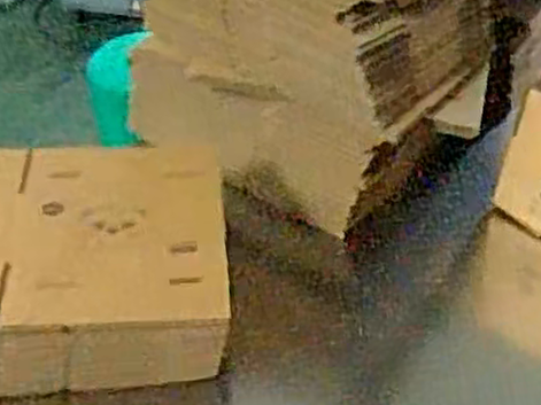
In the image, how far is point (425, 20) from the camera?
1.14m

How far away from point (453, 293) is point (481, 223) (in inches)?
4.36

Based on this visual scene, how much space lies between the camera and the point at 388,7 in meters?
1.06

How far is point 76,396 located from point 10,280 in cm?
14.9

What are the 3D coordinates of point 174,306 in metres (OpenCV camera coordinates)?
(-0.100, 0.109, 0.901)

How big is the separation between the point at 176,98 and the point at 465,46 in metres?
0.43

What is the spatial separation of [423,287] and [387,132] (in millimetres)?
257

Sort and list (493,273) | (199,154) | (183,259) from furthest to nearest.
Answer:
(493,273) > (199,154) > (183,259)

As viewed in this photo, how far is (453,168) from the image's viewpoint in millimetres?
1237

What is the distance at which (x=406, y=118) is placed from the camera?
1110mm

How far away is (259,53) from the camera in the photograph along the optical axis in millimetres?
1188

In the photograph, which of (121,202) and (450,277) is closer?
(121,202)

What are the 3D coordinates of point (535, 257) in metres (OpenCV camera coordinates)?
(0.389, 0.081, 1.234)

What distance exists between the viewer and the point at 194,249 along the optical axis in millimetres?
968

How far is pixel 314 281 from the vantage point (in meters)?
1.25

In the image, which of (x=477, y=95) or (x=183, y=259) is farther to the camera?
(x=477, y=95)

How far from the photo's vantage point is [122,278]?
93.9 cm

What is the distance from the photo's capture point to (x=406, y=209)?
1.25 m

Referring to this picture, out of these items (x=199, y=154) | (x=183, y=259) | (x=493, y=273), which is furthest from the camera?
(x=493, y=273)

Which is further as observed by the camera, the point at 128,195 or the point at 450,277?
the point at 450,277

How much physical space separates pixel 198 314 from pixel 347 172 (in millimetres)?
371

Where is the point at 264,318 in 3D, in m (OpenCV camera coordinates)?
(-0.008, 0.170, 1.255)

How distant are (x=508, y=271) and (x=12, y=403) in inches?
27.44
